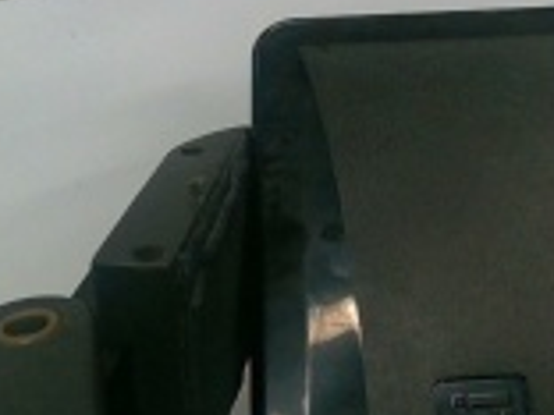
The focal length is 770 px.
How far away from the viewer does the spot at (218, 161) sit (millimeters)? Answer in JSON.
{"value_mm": 92}

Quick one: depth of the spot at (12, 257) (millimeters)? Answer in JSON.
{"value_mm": 137}

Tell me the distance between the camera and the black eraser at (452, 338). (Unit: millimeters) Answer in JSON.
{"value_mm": 79}

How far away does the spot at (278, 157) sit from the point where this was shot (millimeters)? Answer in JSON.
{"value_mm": 93}

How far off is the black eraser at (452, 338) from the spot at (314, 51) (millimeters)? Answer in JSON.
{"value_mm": 42}

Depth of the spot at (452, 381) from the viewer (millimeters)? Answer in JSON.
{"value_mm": 76}

